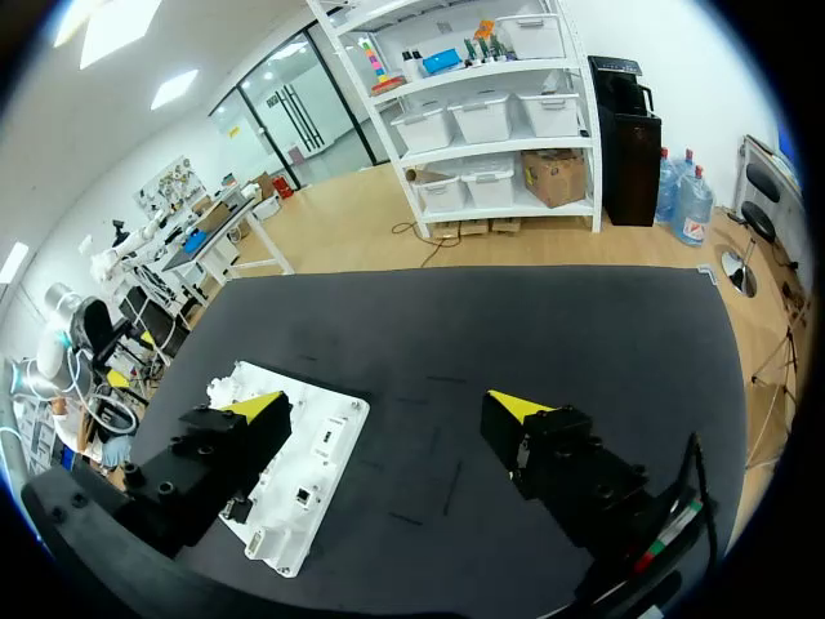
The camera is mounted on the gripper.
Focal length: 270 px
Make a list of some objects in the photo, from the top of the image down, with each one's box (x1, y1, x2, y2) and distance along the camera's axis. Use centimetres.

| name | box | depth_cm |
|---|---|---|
| white plastic bin | [449, 89, 512, 143] | 102.1 |
| white plastic bin | [518, 93, 579, 138] | 87.0 |
| white plastic bin | [391, 101, 452, 152] | 119.5 |
| white metal shelf | [400, 125, 593, 168] | 103.8 |
| brown cardboard box | [522, 150, 585, 208] | 111.2 |
| white plastic bin | [461, 157, 514, 209] | 131.3 |
| brown cardboard box | [253, 173, 275, 201] | 316.1 |
| white plastic bin | [415, 175, 468, 213] | 147.2 |
| white metal shelf | [423, 187, 594, 223] | 133.9 |
| brown cardboard box | [196, 202, 231, 233] | 160.3 |
| white plastic panel | [208, 362, 370, 578] | 24.2 |

